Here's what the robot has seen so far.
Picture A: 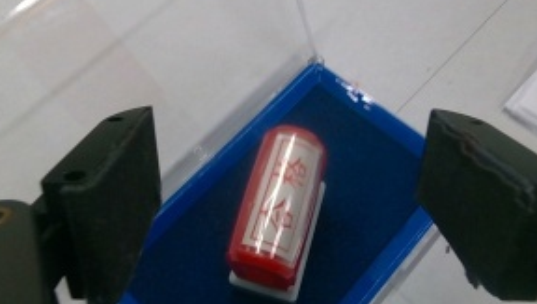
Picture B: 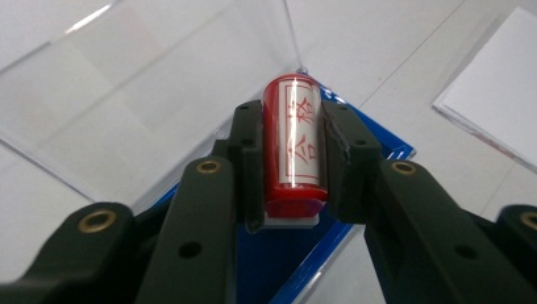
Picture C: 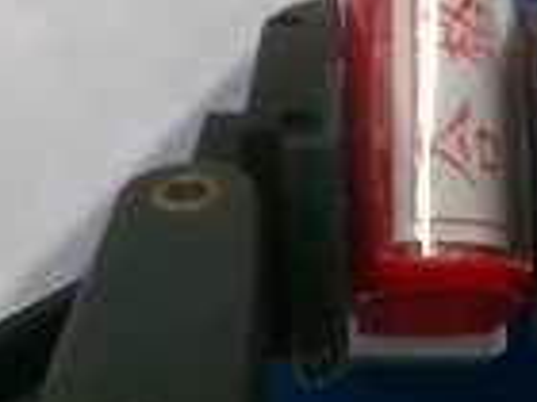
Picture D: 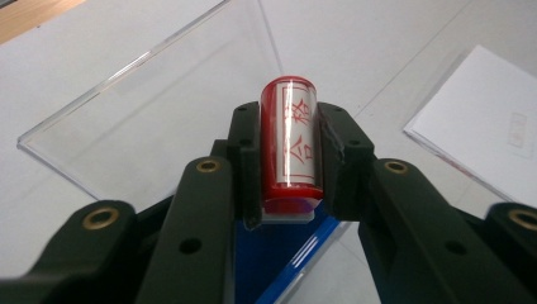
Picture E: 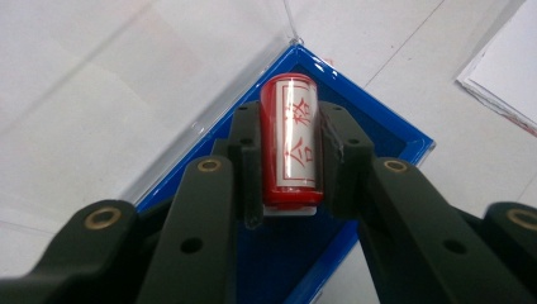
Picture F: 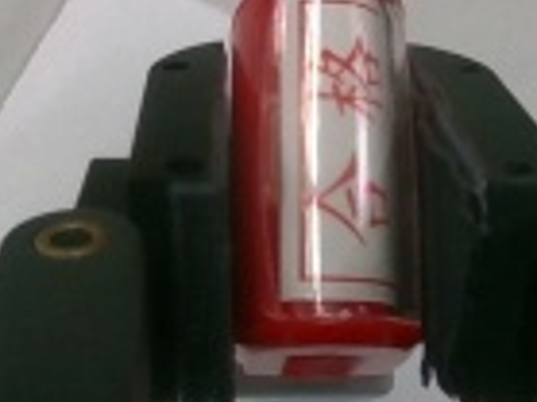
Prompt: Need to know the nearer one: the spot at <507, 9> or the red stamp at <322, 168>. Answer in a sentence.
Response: For the spot at <507, 9> versus the red stamp at <322, 168>, closer to the camera is the red stamp at <322, 168>.

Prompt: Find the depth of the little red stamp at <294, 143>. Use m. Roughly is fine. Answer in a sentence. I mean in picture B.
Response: From the lens, the little red stamp at <294, 143> is about 0.10 m away.

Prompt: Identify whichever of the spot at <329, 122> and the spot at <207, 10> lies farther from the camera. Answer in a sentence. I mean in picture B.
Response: Given the spot at <329, 122> and the spot at <207, 10>, the farther one from the lens is the spot at <207, 10>.

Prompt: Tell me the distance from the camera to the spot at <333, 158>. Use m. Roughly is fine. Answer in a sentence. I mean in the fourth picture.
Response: Relative to the camera, the spot at <333, 158> sits at a depth of 0.09 m.

